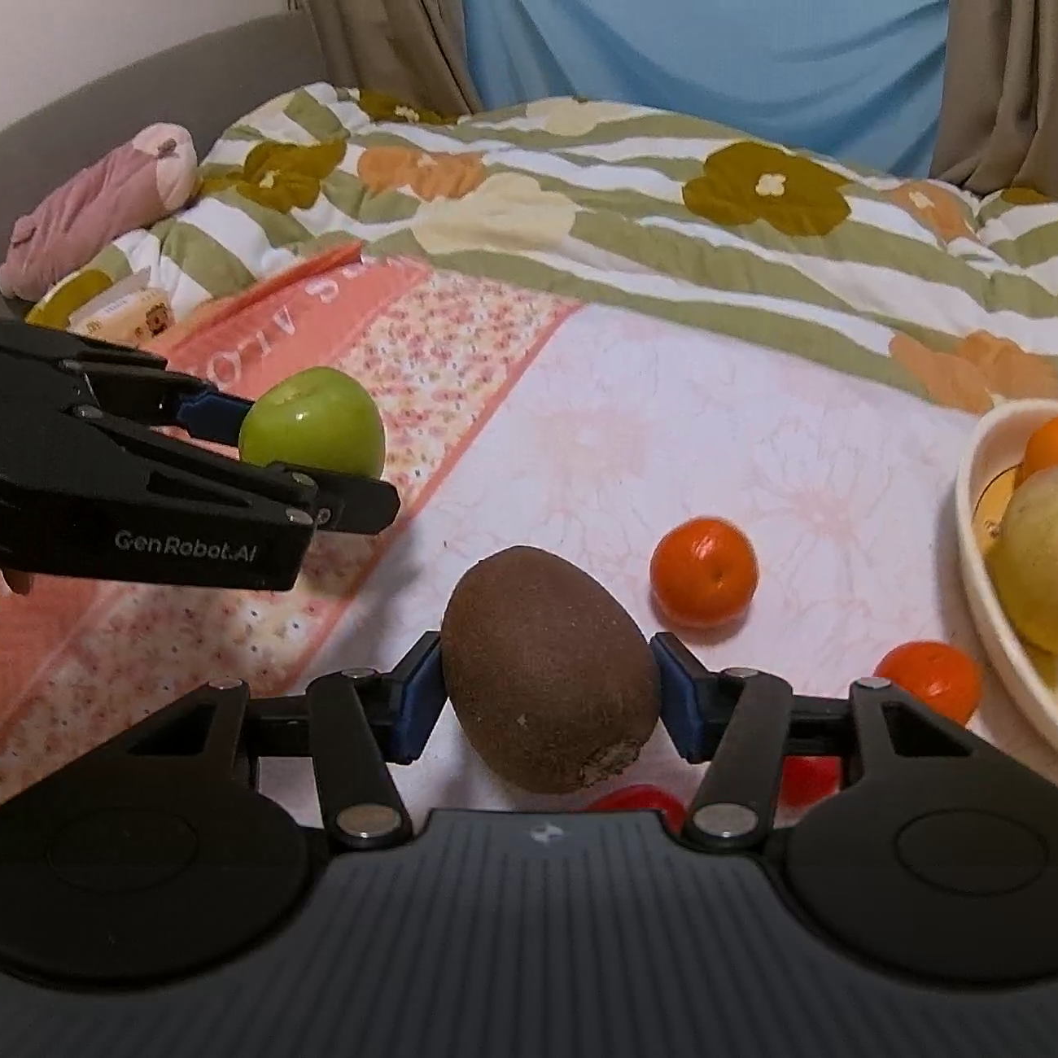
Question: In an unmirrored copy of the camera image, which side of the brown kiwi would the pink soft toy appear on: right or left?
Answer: left

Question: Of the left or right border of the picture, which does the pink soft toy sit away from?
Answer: right

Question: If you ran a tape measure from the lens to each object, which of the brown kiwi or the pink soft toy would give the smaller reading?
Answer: the brown kiwi

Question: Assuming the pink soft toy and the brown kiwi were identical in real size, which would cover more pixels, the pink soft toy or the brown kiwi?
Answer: the brown kiwi

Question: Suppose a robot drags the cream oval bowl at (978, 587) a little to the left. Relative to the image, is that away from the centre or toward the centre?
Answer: toward the centre

